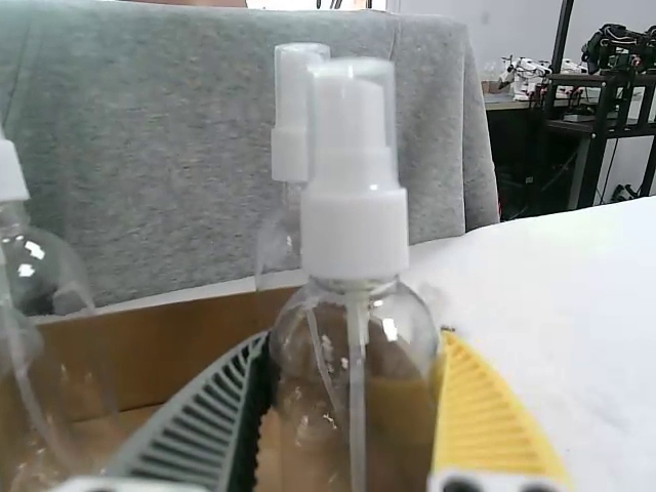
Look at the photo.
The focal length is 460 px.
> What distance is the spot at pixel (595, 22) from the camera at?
102.5 inches
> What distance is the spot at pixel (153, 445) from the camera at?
3.3 inches
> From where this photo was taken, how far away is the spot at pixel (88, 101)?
11.9 inches
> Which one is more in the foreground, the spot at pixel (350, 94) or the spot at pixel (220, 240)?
the spot at pixel (350, 94)
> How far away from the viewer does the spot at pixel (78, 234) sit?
13.3 inches
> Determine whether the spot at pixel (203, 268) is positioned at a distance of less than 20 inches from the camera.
yes
